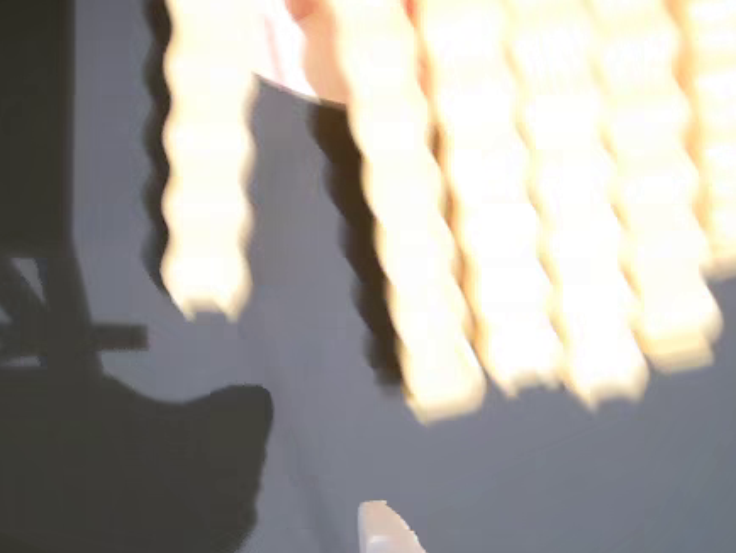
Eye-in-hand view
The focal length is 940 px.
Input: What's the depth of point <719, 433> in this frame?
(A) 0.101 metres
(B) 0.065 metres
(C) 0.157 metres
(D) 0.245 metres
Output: C
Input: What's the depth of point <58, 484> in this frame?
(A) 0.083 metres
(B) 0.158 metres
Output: B
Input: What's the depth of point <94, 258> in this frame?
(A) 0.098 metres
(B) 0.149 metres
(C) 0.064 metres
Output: B
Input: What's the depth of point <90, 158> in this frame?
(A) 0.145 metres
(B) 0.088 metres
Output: A
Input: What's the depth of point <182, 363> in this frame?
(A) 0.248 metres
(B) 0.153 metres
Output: B
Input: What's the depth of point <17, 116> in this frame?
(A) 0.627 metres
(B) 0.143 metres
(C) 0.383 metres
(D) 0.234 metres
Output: B
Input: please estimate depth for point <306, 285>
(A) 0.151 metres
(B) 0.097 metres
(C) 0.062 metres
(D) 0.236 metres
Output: A
